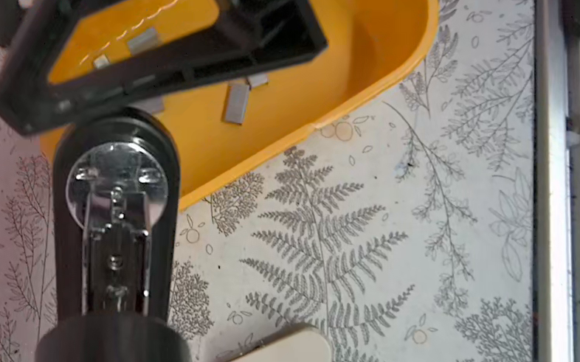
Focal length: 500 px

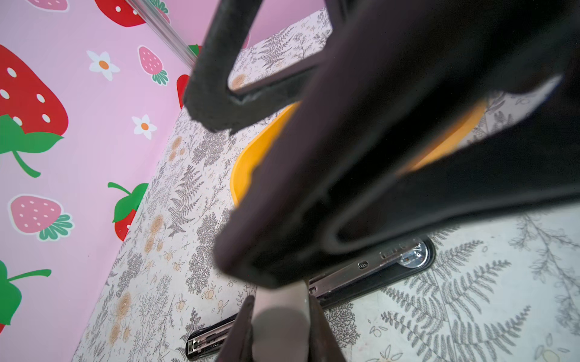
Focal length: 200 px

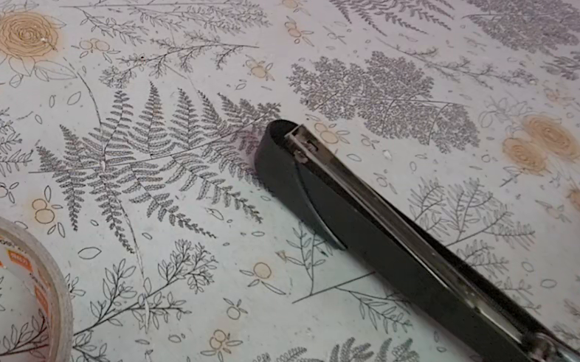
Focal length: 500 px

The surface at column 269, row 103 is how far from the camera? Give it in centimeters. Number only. 32.6
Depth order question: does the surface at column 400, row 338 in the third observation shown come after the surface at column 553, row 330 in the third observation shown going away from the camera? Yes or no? No.
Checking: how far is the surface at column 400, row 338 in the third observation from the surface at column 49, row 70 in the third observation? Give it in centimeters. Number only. 22.2
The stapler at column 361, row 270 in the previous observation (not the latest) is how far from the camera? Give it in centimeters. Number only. 18.2
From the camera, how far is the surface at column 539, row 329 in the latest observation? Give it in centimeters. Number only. 26.8
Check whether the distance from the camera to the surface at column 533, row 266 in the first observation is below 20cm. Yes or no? No.
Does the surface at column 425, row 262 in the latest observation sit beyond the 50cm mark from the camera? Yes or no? No.
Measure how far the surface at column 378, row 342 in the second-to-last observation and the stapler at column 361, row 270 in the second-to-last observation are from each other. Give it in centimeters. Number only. 6.0
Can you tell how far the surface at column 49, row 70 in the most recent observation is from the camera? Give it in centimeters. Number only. 26.0
